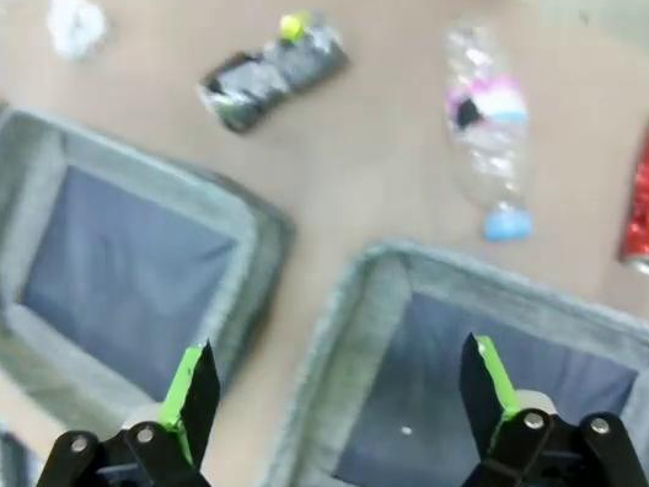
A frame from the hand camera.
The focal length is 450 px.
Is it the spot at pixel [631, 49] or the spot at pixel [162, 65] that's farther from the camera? The spot at pixel [162, 65] is deeper.
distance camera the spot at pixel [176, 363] Estimated at 35 centimeters.
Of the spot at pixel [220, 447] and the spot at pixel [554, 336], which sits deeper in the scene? Probably the spot at pixel [220, 447].
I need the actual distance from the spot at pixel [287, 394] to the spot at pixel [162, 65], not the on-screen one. It comes to 32 centimeters.
